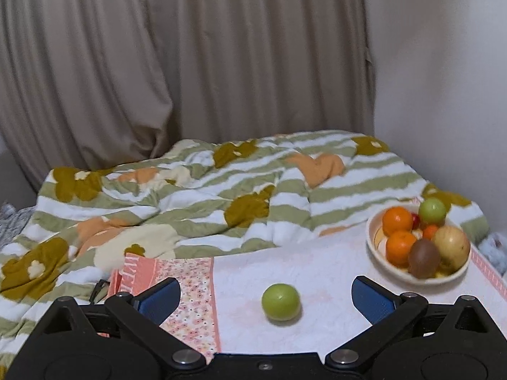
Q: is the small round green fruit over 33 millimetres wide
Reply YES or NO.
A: YES
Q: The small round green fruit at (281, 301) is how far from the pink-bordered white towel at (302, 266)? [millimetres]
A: 108 millimetres
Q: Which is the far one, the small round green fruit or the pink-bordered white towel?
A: the pink-bordered white towel
